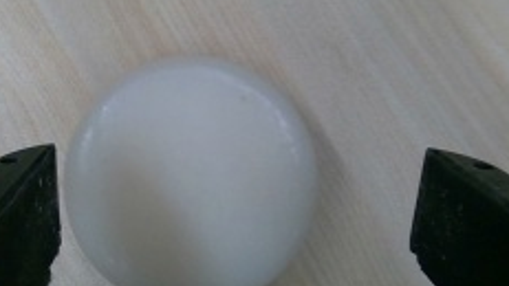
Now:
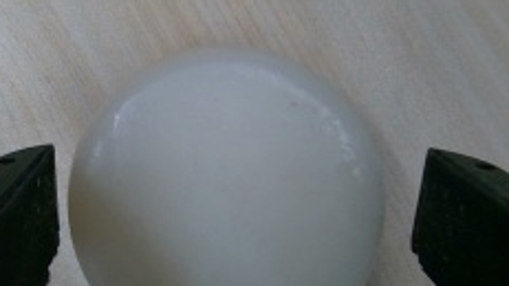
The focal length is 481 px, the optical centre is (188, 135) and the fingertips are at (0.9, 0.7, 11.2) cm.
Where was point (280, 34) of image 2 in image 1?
[238, 50]
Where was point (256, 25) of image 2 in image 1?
[219, 43]
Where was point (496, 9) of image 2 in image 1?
[412, 31]
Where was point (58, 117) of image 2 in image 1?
[53, 120]
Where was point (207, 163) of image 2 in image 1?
[177, 146]
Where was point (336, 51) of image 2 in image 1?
[284, 64]
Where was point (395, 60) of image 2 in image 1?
[332, 71]
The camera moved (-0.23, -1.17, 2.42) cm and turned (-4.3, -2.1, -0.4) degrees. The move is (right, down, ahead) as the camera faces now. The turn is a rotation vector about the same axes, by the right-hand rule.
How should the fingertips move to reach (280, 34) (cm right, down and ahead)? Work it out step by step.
Same point in image 1: (238, 50)
Lens distortion: small
Without the rotation = (238, 50) rotated by (4.3, 2.1, 0.4) degrees = (258, 12)
Shift in x = 258 - 280 = -22 px
Pixels from centre = 258 - 188 = 70 px
Depth = (focal length × move right - pixels from centre × move ahead) / shift = (481 × (-0.23) - 70 × 2.42) / (-22) = (-110.63 - 169.4) / (-22) = -280.03 / (-22) = 12.7 cm
Right of the camera = (x - centre x) × depth / focal length = (280 - 188) × 12.7 / 481 = 2.4 cm
Down from the camera = (y - centre y) × depth / focal length = (34 - 135) × 12.7 / 481 = -2.7 cm
Offset = (right, down, depth) - fingertips = (2.4, -2.7, 12.7) - (0.9, 0.7, 11.2) = (1.5, -3.4, 1.5) cm
Between the fingers? no
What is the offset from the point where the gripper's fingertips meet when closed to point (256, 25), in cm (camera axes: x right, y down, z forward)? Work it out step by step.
Same point in image 1: (219, 43)
Lens distortion: small
Without the rotation = (219, 43) rotated by (4.3, 2.1, 0.4) degrees = (238, 5)
Shift in y = 5 - 25 = -20 px
Pixels from centre = 5 - 135 = -130 px
Depth = (focal length × move down - pixels from centre × move ahead) / shift = (481 × (-1.17) - (-130) × 2.42) / (-20) = (-562.77 - (-314.6)) / (-20) = -248.17 / (-20) = 12.4 cm
Right of the camera = (x - centre x) × depth / focal length = (256 - 188) × 12.4 / 481 = 1.8 cm
Down from the camera = (y - centre y) × depth / focal length = (25 - 135) × 12.4 / 481 = -2.8 cm
Offset = (right, down, depth) - fingertips = (1.8, -2.8, 12.4) - (0.9, 0.7, 11.2) = (0.9, -3.5, 1.2) cm
Between the fingers? no
